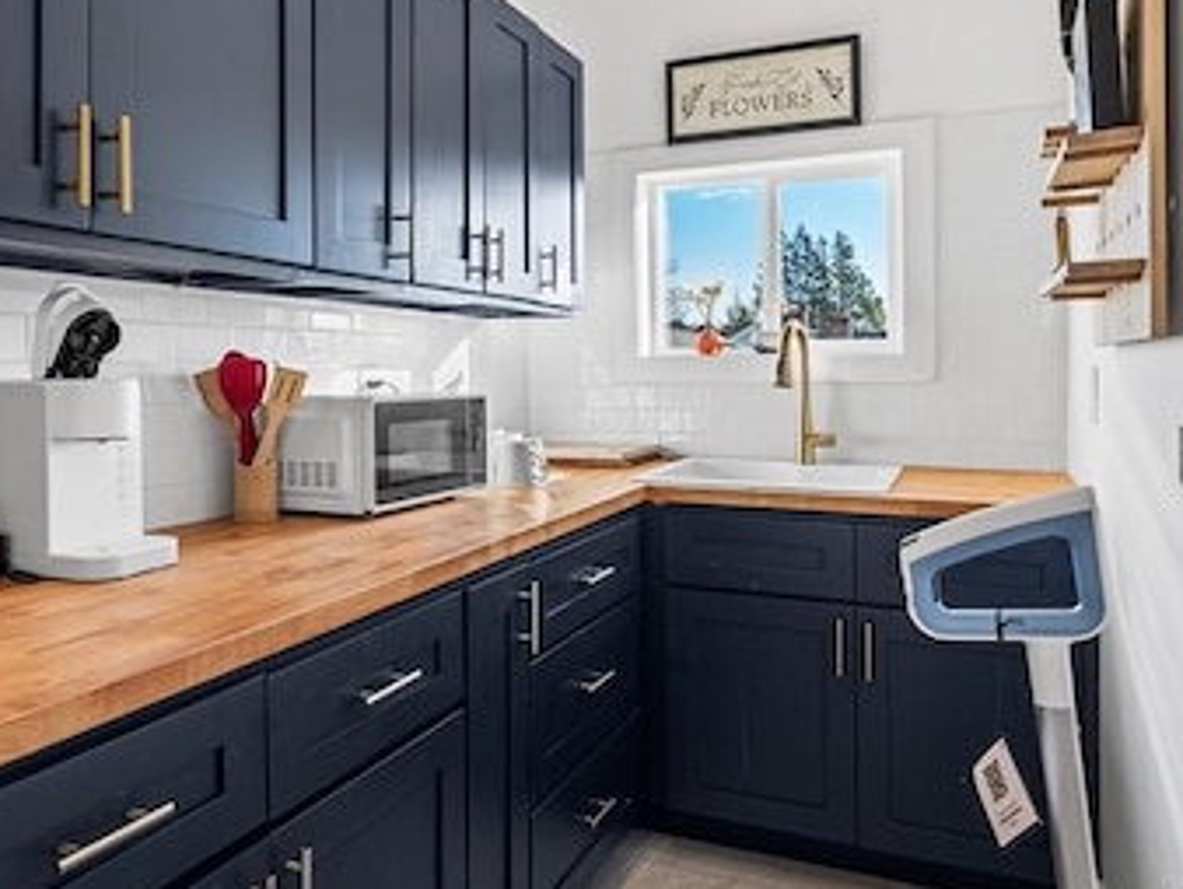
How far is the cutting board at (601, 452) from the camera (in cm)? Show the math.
Edge pixels: (546, 455), (674, 454)
Real size: about 40.4 cm
Size in pixels = sqrt((674 - 546)^2 + (455 - 454)^2) = 128 px
Focal length: about 1030 px
Depth = focal length * real size / size in pixels = 1030 * 40.4 / 128 = 325.1 cm
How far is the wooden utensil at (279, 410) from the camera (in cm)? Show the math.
Edge pixels: (294, 367), (260, 464)
Real size: about 21.8 cm
Size in pixels = sqrt((294 - 260)^2 + (464 - 367)^2) = 103 px
Depth = focal length * real size / size in pixels = 1030 * 21.8 / 103 = 218.0 cm
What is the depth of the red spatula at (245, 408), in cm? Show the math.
Edge pixels: (254, 356), (240, 464)
Real size: about 22.4 cm
Size in pixels = sqrt((254 - 240)^2 + (464 - 356)^2) = 109 px
Depth = focal length * real size / size in pixels = 1030 * 22.4 / 109 = 211.7 cm
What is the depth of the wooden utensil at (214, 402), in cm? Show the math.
Edge pixels: (201, 370), (233, 446)
Real size: about 17.0 cm
Size in pixels = sqrt((233 - 201)^2 + (446 - 370)^2) = 82 px
Depth = focal length * real size / size in pixels = 1030 * 17.0 / 82 = 213.5 cm
